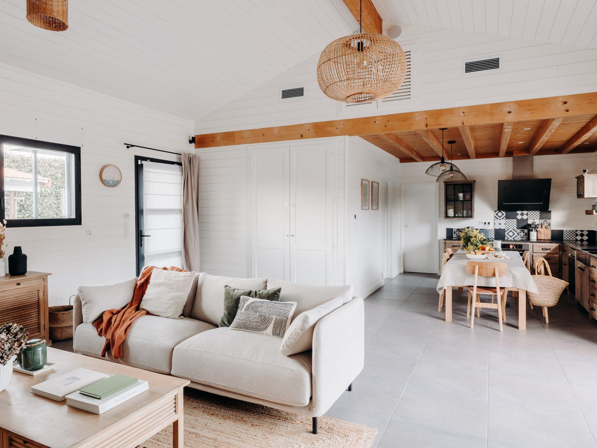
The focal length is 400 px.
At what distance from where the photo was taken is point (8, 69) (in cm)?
418

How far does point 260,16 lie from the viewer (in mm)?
4623

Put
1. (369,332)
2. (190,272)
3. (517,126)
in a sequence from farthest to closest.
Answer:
(517,126) > (369,332) > (190,272)

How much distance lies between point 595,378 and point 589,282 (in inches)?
89.3

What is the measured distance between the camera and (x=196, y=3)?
412 cm

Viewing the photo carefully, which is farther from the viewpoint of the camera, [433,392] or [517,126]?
[517,126]

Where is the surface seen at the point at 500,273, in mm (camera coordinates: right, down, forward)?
(2417, 598, 4754)

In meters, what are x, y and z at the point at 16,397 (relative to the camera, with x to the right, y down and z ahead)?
(-1.50, 0.92, 2.12)

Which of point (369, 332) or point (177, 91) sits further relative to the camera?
point (177, 91)

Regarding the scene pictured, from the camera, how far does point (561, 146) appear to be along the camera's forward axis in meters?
7.39

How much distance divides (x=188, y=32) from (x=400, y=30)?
8.86 ft

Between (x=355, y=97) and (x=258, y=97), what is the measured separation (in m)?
3.64

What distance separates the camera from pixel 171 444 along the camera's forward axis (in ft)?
8.15

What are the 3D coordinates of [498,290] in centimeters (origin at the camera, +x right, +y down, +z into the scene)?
(236, 78, 468)

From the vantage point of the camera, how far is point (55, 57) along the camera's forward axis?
13.9 feet

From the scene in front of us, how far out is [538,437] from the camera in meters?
2.51

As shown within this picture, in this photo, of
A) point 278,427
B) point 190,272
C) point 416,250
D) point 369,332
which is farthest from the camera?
point 416,250

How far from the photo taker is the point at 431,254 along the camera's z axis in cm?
913

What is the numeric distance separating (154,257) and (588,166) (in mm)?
8112

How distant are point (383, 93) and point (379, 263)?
17.1 feet

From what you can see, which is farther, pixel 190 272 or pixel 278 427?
pixel 190 272

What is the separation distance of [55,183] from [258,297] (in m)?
3.08

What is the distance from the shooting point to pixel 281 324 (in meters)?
3.06
